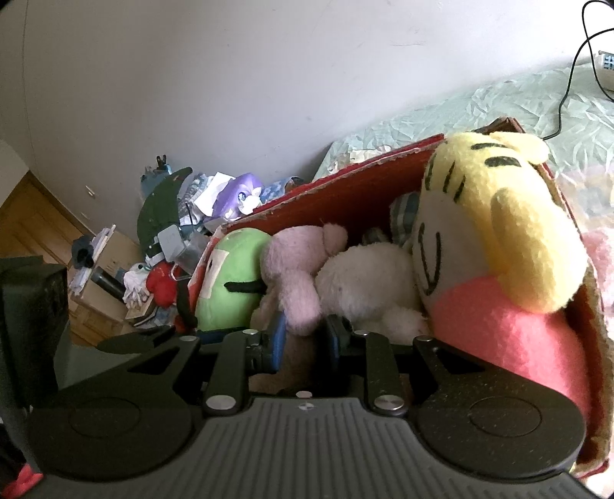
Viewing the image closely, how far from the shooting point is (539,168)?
0.280 feet

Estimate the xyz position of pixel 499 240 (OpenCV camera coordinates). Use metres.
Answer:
(0.062, -0.005, 0.074)

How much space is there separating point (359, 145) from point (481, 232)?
17.87 inches

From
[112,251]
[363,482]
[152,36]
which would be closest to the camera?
[363,482]

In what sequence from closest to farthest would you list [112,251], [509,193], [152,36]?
[509,193], [152,36], [112,251]

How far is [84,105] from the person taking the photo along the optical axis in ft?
2.364

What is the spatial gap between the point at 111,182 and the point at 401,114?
48.04 inches

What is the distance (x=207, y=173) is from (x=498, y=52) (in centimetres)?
82.2

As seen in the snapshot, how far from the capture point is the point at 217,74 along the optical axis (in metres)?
0.536

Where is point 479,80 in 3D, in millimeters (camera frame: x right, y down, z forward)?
(319, -316, 367)

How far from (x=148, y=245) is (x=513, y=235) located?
29.72 inches

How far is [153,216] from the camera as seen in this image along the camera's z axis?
2.202 ft

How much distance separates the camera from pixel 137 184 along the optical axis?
101.0 centimetres

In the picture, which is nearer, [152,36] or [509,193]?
[509,193]

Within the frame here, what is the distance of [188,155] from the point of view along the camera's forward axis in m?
0.789

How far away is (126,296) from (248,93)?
613 mm

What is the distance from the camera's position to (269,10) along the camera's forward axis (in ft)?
1.266

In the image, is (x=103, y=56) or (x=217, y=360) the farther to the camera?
(x=103, y=56)

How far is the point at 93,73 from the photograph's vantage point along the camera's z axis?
59.2 cm

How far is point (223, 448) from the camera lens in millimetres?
43

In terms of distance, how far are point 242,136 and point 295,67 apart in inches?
9.65

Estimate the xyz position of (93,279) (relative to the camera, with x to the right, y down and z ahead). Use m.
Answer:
(-0.656, 0.072, 0.737)

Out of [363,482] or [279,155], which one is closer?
[363,482]
